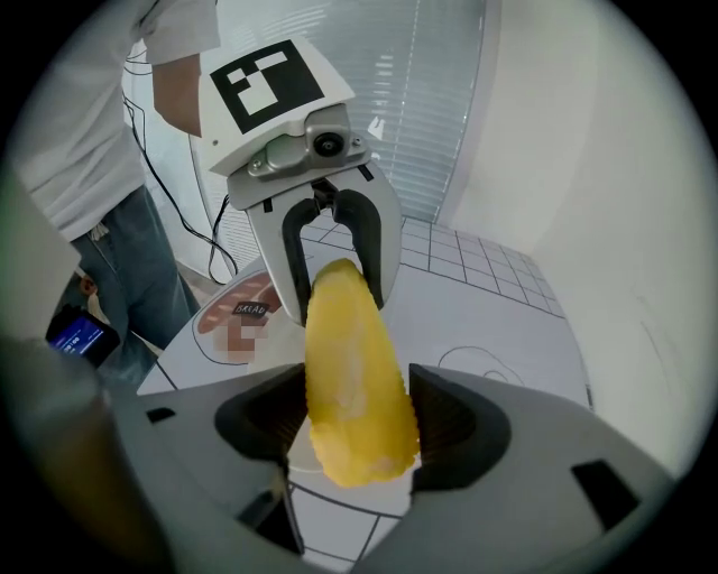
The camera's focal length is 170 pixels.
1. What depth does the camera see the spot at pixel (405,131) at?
31.2 centimetres.
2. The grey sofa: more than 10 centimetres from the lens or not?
There isn't a grey sofa in this view.
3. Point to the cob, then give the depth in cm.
(353,380), 7.1 centimetres
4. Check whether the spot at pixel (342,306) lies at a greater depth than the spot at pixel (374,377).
yes
